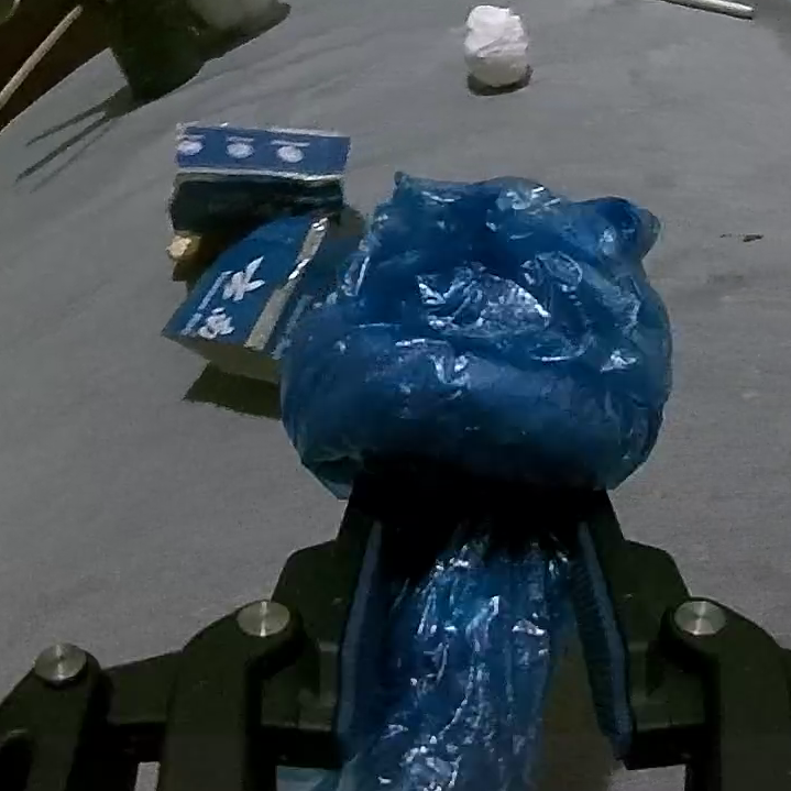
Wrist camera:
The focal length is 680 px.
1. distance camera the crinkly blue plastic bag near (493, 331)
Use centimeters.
9.8cm
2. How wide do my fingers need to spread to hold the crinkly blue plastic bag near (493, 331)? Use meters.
0.061m
